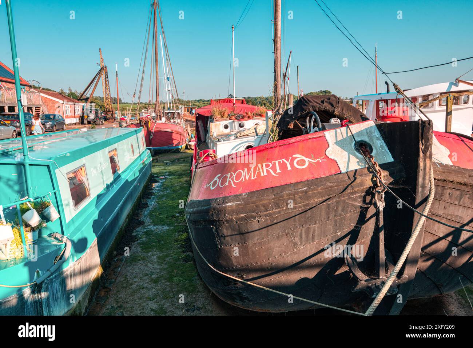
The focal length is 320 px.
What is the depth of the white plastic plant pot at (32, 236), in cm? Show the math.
Opposite edges: (32, 230), (32, 244)
True span ~ 15.0 cm
Span in the image = 244 - 230 = 14 px
Depth = focal length * true span / span in the image = 320 * 15.0 / 14 = 342.9 cm
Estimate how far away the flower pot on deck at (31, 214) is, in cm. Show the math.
Opposite edges: (26, 203), (41, 221)
True span ~ 25.4 cm
Span in the image = sqrt((41 - 26)**2 + (221 - 203)**2) = 23 px
Depth = focal length * true span / span in the image = 320 * 25.4 / 23 = 353.4 cm
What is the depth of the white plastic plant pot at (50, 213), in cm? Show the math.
Opposite edges: (46, 207), (55, 220)
True span ~ 17.3 cm
Span in the image = sqrt((55 - 46)**2 + (220 - 207)**2) = 16 px
Depth = focal length * true span / span in the image = 320 * 17.3 / 16 = 346.0 cm
